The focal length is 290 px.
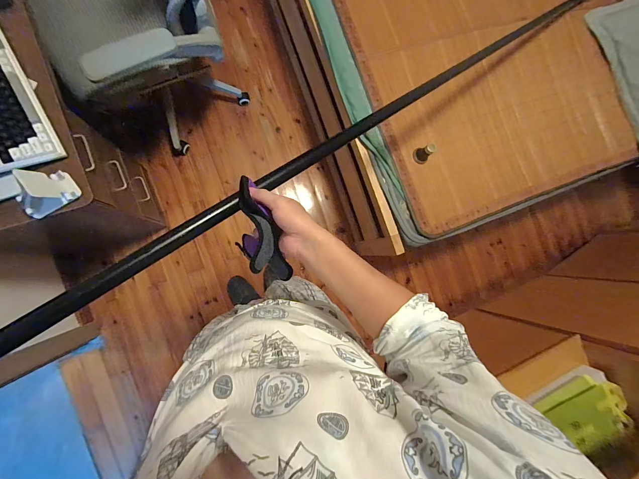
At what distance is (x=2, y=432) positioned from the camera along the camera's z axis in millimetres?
1095

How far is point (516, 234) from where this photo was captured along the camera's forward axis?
1731mm

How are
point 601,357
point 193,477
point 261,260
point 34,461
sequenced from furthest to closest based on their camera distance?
point 34,461 → point 601,357 → point 261,260 → point 193,477

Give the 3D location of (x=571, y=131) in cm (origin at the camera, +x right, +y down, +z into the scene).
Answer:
(110.9, -47.4, 126.6)

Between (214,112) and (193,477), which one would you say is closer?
(193,477)

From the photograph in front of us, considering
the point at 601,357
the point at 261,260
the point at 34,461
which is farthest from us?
the point at 34,461

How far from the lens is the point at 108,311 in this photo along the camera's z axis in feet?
4.187

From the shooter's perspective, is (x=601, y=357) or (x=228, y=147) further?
(x=228, y=147)

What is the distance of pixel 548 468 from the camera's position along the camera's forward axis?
158mm

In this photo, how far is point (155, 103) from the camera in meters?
1.261

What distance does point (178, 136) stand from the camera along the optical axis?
4.266ft

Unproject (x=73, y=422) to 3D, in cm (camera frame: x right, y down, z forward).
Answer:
(-104.5, 77.6, 122.5)

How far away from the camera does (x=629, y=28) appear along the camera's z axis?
1.278 meters

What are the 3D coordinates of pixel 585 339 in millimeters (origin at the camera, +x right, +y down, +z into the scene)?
(1037, 391, 1123)

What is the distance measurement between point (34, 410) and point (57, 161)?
1143mm

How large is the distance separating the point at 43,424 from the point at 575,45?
9.179ft

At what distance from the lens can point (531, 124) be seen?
1.223m

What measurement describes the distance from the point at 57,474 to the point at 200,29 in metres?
1.782

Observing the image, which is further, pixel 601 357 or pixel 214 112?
pixel 214 112

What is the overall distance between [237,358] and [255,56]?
1.558m

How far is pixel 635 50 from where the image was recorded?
4.253 ft

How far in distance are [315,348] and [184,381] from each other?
0.165 meters

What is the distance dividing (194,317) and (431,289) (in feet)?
4.156
